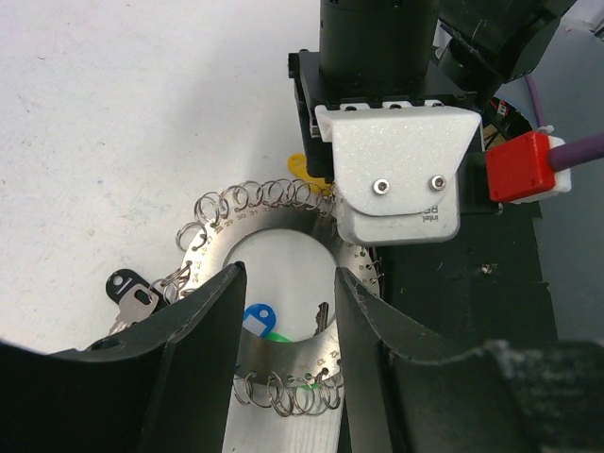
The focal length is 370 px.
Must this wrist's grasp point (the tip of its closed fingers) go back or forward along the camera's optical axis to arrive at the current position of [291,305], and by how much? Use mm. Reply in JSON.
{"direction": "forward", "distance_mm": 108}

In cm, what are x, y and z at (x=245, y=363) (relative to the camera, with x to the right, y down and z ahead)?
(-3.4, 8.3, 23.2)

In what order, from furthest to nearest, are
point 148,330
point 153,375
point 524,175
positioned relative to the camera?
point 524,175 → point 148,330 → point 153,375

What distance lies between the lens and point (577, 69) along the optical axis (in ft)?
1.58

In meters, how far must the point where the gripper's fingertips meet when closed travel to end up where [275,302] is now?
0.11

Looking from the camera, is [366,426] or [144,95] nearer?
[366,426]

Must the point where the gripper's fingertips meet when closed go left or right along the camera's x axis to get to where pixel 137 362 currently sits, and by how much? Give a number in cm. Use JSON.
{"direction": "left", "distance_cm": 2.0}

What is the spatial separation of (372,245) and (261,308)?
0.455 ft

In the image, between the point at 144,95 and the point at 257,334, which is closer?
the point at 257,334

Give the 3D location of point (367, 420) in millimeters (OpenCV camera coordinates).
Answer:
(14, 38, 74)

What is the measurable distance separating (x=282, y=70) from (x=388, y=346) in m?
0.36

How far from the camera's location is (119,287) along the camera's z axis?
239 mm

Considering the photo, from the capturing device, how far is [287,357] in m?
0.24

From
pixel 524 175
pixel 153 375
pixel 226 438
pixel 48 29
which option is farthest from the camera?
pixel 48 29

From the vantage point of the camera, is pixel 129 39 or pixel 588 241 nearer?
pixel 588 241

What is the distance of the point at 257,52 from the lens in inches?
15.17

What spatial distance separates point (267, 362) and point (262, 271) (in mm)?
63

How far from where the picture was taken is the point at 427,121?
0.13 m

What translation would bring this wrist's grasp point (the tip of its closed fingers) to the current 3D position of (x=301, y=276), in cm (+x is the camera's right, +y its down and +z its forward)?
(0.6, 1.6, 12.0)

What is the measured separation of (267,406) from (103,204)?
18.3cm

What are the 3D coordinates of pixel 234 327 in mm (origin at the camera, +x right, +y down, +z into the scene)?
(-23, 34, 130)

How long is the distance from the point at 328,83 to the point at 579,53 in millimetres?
521

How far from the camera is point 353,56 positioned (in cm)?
16.9

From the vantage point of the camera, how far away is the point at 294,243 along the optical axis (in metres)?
0.28

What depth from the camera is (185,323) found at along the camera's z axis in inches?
3.45

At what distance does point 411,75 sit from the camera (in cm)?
17.5

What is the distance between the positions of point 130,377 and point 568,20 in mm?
725
